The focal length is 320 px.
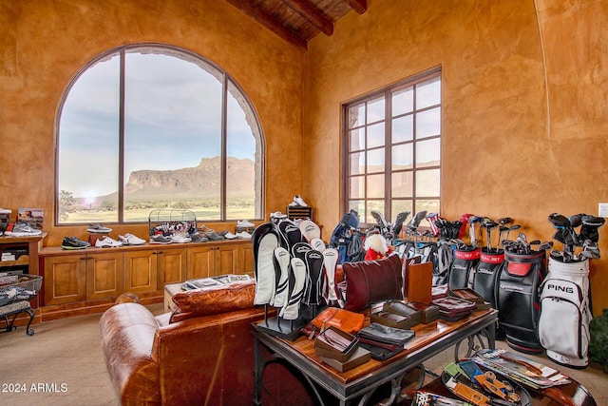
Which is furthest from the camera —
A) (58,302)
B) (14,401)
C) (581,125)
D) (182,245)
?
(182,245)

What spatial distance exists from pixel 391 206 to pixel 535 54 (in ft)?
8.18

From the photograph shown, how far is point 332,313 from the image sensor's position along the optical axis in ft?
5.55

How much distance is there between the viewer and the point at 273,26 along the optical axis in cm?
612

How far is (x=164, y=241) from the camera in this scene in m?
4.66

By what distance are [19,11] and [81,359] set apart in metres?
4.35

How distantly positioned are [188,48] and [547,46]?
193 inches

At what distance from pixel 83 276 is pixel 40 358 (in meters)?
1.29

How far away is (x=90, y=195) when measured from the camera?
4.68 metres

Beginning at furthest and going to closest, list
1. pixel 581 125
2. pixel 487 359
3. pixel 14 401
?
1. pixel 581 125
2. pixel 14 401
3. pixel 487 359

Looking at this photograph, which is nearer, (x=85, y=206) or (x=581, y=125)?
(x=581, y=125)

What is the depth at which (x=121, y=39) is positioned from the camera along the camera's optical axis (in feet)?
15.6

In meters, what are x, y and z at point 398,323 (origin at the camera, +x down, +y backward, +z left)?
(0.61, -1.64, -0.48)

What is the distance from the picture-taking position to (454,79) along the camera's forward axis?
4047 millimetres

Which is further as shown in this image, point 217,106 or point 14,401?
point 217,106

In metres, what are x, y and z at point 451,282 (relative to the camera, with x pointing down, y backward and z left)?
(0.86, -3.48, -1.59)

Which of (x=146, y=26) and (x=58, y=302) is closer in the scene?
(x=58, y=302)

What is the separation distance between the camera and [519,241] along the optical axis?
10.1ft

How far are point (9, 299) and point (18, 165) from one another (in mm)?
1859

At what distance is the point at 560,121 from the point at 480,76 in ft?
3.44

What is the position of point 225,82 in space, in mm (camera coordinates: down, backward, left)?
(-2157, -5777, 1401)

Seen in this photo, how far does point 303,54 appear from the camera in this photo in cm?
667

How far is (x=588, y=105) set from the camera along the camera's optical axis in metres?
2.94
